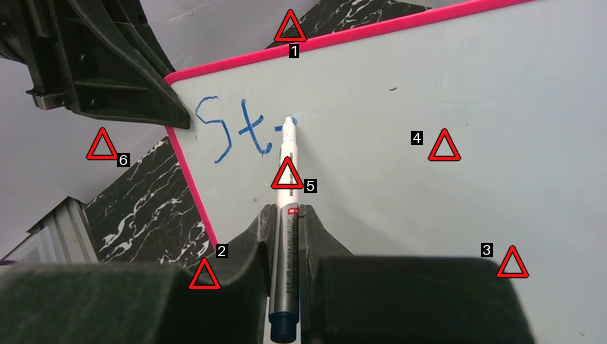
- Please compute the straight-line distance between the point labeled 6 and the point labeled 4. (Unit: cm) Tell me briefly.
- That's roughly 62.5 cm.
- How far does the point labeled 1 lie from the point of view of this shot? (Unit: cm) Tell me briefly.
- Maybe 72.1 cm.
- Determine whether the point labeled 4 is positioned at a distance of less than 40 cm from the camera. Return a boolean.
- True
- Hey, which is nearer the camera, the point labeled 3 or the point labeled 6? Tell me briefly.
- Closer: the point labeled 3
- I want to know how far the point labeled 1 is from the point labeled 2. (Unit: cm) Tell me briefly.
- About 75.0 cm, straight-line.
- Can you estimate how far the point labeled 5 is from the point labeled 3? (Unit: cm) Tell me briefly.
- Around 15.1 cm.
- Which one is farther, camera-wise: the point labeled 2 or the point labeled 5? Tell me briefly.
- I'd go with the point labeled 5.
